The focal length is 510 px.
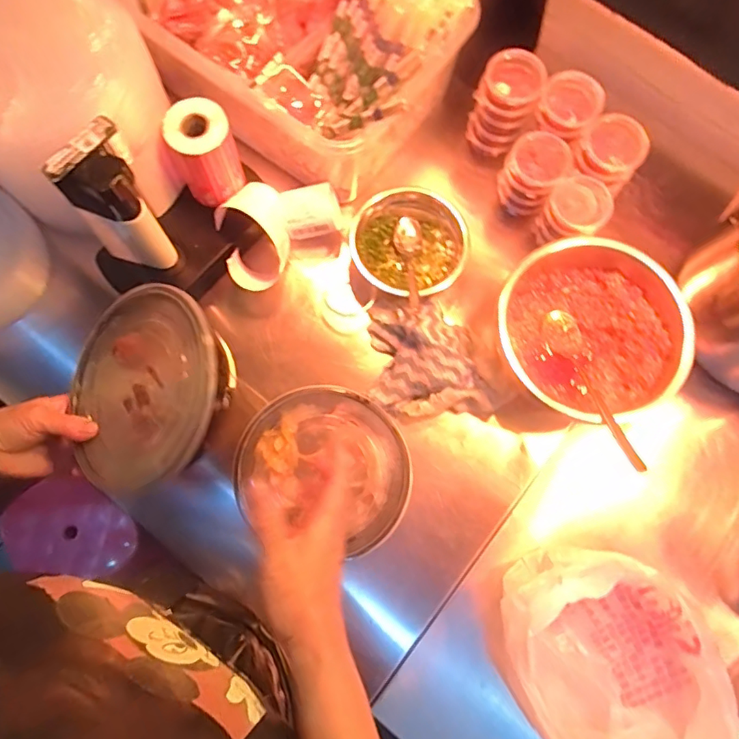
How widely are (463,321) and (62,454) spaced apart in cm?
44.5

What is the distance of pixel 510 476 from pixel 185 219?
19.12 inches

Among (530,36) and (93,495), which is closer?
(530,36)

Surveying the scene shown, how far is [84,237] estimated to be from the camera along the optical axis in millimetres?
657

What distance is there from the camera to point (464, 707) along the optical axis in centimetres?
101.7

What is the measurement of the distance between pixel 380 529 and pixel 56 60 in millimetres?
552

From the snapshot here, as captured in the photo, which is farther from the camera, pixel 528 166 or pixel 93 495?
pixel 93 495

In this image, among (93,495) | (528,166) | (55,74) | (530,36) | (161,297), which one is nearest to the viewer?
(161,297)

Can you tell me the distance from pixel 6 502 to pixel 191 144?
0.88m

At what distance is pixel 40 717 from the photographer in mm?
189

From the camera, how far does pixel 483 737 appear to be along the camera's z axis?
98.0 centimetres

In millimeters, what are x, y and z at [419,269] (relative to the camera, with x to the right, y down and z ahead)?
(59, -118, 615)

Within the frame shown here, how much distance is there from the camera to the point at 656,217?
67.5cm

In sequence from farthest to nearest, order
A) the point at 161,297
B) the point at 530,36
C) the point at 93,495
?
the point at 93,495, the point at 530,36, the point at 161,297

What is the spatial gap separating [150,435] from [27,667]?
0.645ft

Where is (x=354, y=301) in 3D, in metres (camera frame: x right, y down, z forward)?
(-0.018, -0.080, 0.615)

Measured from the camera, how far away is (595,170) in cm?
59.2

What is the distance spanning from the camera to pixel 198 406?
37.7 centimetres

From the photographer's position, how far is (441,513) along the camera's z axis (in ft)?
1.85

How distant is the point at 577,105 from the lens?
0.60 m

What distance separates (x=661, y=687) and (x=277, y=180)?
2.401 ft

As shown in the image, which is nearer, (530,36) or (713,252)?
(713,252)

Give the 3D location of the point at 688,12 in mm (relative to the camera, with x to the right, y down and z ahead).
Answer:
(457, -511, 769)
